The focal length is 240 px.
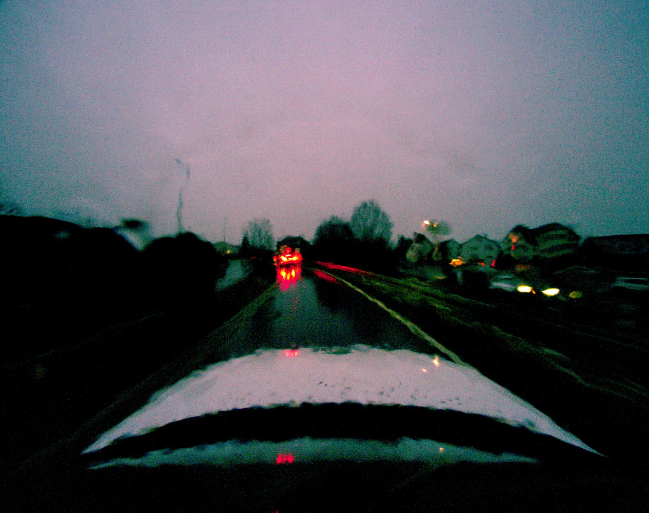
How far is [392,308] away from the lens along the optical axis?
6.96m

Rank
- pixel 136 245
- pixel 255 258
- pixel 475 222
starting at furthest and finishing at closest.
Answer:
1. pixel 136 245
2. pixel 255 258
3. pixel 475 222

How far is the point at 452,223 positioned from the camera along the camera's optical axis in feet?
22.7

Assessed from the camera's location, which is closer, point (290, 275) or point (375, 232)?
point (375, 232)

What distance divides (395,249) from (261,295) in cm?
3622

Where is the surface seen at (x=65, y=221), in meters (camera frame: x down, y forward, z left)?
(-1.55, 11.51, 12.48)

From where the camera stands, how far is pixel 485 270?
74.3 ft

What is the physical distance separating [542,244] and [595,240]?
38.0 ft

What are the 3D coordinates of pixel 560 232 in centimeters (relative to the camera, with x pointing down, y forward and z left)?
(-671, 7230, -6908)

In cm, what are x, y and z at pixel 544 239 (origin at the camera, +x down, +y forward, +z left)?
(-472, 7381, -6559)

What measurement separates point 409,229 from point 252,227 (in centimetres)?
959

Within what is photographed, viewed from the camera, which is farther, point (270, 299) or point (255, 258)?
point (255, 258)

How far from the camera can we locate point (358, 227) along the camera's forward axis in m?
22.9

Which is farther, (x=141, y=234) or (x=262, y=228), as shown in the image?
(x=141, y=234)

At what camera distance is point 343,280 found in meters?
14.6

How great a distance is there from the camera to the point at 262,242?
14055 millimetres

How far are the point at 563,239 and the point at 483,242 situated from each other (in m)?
21.9

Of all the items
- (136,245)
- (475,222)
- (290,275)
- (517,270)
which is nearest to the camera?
(475,222)

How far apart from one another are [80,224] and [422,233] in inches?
638

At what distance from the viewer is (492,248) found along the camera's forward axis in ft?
245

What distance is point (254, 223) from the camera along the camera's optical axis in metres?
13.6

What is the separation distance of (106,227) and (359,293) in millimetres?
14475

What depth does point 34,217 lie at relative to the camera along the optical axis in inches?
416
